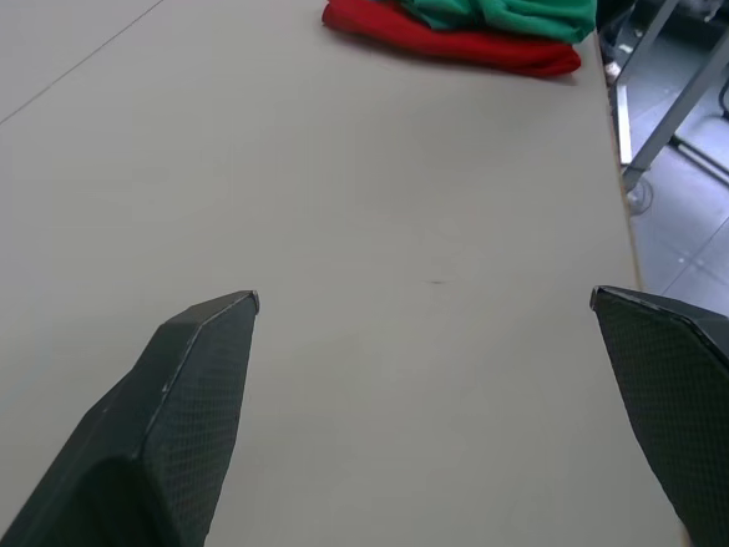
**Question:** Range to the spot at <221, 345>?
[A] 7.9 centimetres [B] 15.7 centimetres [C] 11.1 centimetres
**Answer:** [A] 7.9 centimetres

**Question:** is the spot at <404, 0> more distant from the lens than the spot at <661, 426>
[A] Yes [B] No
**Answer:** [A] Yes

**Question:** How far is the spot at <347, 25> beyond the spot at <702, 323> as seen from the camera?
[A] 80.4 centimetres [B] 33.6 centimetres [C] 52.0 centimetres
**Answer:** [B] 33.6 centimetres

**Question:** Is the spot at <614, 297> in excess of 4 centimetres from the lens?
[A] Yes [B] No
**Answer:** [A] Yes

**Question:** Estimate the distance that separates the spot at <683, 360> and the spot at <347, 25>.
[A] 40.8 centimetres [B] 16.0 centimetres [C] 25.5 centimetres
**Answer:** [A] 40.8 centimetres

